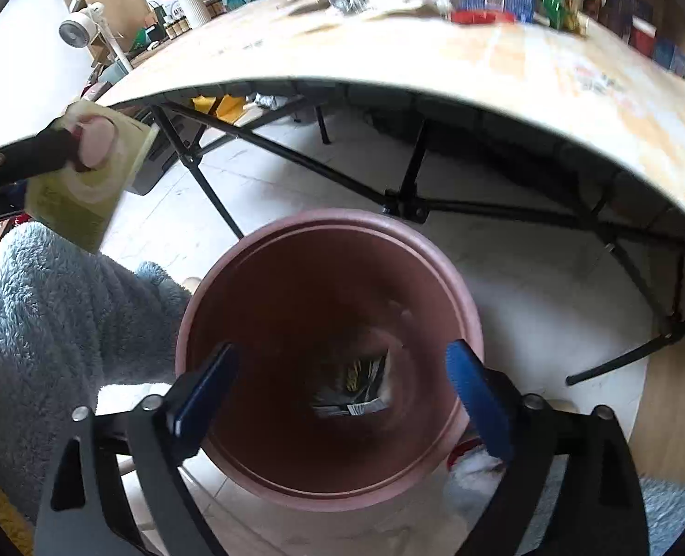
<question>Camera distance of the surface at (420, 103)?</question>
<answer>I'd say 93 millimetres.</answer>
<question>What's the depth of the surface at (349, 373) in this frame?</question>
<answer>That's 431 millimetres.</answer>
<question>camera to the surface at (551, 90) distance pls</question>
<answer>Maybe 82 millimetres.</answer>
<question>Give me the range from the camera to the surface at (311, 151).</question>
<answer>816 millimetres, roughly.</answer>
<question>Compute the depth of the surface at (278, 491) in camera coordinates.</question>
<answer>Estimated at 164 millimetres.</answer>
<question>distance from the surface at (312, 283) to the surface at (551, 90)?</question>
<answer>I'd say 307 millimetres.</answer>
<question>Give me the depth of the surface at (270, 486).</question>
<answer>The depth is 167 millimetres.</answer>
